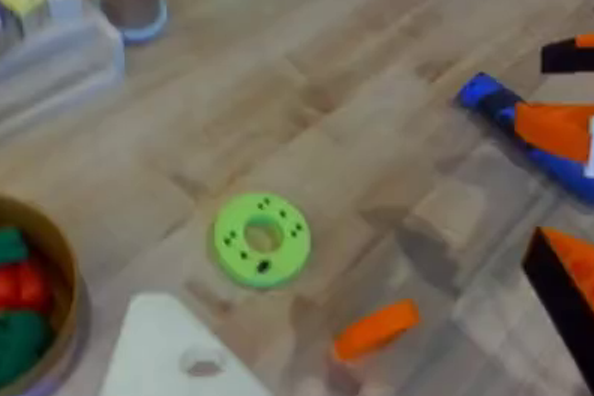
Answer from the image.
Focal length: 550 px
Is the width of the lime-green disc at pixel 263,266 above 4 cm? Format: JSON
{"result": true}
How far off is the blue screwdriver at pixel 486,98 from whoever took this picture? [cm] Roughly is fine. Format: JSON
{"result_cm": 62}
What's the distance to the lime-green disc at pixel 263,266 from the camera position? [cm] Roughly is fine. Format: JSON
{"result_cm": 48}
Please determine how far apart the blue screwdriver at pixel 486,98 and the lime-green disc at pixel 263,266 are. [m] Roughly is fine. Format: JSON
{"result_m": 0.34}
